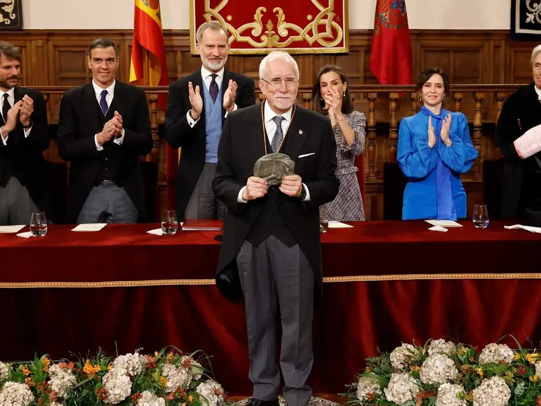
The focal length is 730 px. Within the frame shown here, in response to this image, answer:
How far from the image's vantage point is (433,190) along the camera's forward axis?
4134mm

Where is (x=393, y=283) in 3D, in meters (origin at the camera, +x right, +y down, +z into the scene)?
(0.55, 0.36, 3.26)

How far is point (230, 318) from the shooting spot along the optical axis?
10.7ft

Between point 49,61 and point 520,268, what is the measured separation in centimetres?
555

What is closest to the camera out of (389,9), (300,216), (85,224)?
(300,216)

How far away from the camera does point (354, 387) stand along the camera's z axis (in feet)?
10.8

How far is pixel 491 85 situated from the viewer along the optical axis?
19.2 ft

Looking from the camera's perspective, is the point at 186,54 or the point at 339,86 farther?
the point at 186,54

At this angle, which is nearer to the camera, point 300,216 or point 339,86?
point 300,216

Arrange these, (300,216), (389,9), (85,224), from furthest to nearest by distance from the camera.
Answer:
(389,9) > (85,224) > (300,216)

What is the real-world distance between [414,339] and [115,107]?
7.12 feet

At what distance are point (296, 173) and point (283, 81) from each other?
37 centimetres

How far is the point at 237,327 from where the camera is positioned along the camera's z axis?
3262 mm

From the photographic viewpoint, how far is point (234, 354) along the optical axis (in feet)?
10.8

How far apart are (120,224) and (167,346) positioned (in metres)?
0.84

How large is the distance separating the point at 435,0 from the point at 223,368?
527 cm

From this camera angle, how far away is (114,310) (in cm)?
324

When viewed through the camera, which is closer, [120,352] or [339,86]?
[120,352]

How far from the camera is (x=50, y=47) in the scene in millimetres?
7330

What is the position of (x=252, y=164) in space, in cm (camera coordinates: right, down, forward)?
(-7, -15, 292)

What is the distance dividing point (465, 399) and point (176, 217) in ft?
5.46

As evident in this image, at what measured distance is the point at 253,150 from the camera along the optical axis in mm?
2920

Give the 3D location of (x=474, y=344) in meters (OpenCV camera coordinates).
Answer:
(0.92, 0.64, 3.26)
